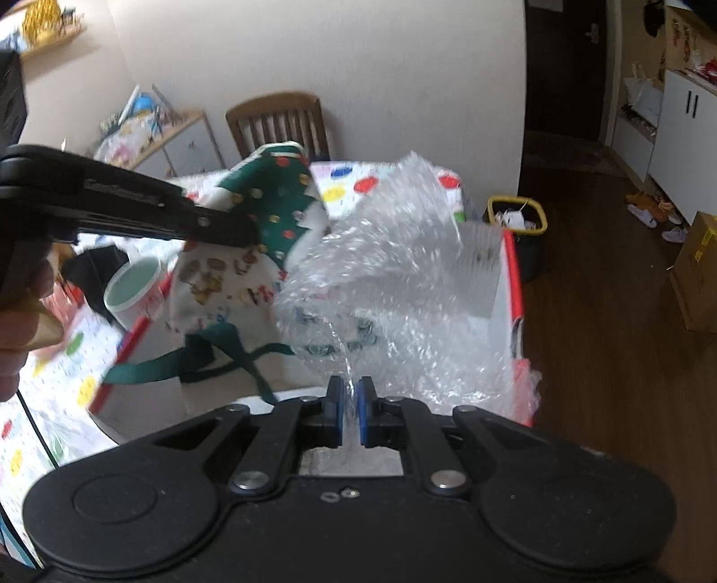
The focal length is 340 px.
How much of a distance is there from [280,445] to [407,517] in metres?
0.037

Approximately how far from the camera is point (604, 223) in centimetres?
137.4

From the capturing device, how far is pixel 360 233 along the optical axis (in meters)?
0.168

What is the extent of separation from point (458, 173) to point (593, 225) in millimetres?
891

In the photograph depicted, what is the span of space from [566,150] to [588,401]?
1.961m

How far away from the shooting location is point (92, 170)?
0.074m

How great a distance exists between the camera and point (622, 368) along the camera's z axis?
0.883 m

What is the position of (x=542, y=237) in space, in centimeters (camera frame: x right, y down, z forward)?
(68.2, -24.8, 103.6)

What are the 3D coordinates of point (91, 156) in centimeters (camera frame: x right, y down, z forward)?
(-94.1, -54.1, 84.0)

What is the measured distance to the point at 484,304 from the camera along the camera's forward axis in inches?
10.99

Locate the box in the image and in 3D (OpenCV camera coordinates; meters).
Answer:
[511,287], at (0.097, -0.011, 0.186)

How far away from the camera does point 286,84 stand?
3.300 ft

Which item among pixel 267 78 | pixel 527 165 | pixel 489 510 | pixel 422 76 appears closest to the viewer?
pixel 489 510

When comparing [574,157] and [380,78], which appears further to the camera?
[574,157]

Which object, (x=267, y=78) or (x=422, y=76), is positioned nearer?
(x=422, y=76)

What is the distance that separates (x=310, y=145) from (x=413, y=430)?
1224 millimetres

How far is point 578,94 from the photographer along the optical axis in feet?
5.672

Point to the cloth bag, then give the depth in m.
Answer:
(251, 251), 0.179 m

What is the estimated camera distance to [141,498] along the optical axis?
0.047m
